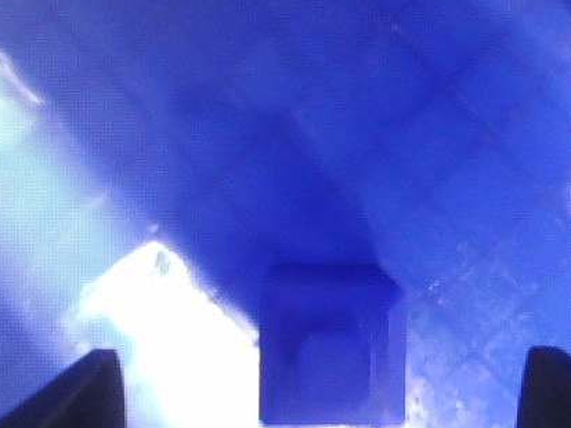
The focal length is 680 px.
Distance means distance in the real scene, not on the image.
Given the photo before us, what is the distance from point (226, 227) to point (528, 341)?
0.440 feet

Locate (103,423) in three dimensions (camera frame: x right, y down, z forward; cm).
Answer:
(-2.8, 3.2, 10.7)

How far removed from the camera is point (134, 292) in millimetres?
282

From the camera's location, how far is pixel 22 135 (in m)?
0.28

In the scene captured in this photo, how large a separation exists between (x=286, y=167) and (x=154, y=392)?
10.7 cm

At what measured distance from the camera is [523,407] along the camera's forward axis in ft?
0.38

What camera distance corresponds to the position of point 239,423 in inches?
11.02

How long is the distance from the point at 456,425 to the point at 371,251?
0.264 feet

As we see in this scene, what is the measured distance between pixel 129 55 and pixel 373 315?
0.15 metres

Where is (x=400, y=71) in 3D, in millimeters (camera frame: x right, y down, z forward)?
(47, -59, 278)

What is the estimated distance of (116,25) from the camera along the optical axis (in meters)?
0.28

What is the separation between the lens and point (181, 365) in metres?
0.28

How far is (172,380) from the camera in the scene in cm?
28.2

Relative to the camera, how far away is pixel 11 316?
0.922 feet

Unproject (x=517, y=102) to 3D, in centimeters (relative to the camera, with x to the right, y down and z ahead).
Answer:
(9.4, -4.5, 27.3)

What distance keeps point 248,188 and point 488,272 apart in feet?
0.35

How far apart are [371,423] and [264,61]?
5.98 inches

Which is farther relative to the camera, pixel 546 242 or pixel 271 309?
pixel 546 242

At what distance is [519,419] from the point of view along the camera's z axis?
0.12 metres

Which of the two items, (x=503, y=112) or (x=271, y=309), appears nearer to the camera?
(x=271, y=309)

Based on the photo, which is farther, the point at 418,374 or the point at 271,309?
the point at 418,374
